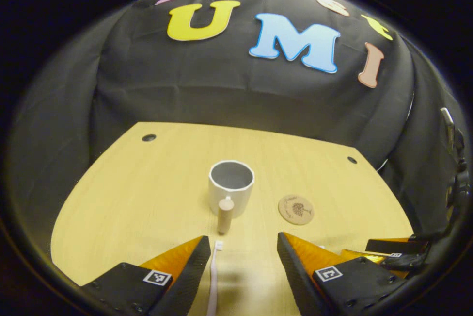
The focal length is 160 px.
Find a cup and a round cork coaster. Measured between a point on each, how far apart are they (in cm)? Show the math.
Cup: pixel (230, 175), depth: about 32.2 cm
Round cork coaster: pixel (295, 206), depth: about 34.6 cm
Offset in the image plane: about 17.6 cm
Depth offset = 34.6 - 32.2 = 2.4 cm
Straight-line distance = sqrt(offset in the image plane^2 + depth offset^2) = sqrt(17.6^2 + 2.4^2) = 17.8 cm
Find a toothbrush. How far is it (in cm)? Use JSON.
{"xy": [219, 246], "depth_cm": 24.6}
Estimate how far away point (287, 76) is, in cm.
52.5
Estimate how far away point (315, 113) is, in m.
0.619
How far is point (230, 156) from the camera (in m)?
0.486
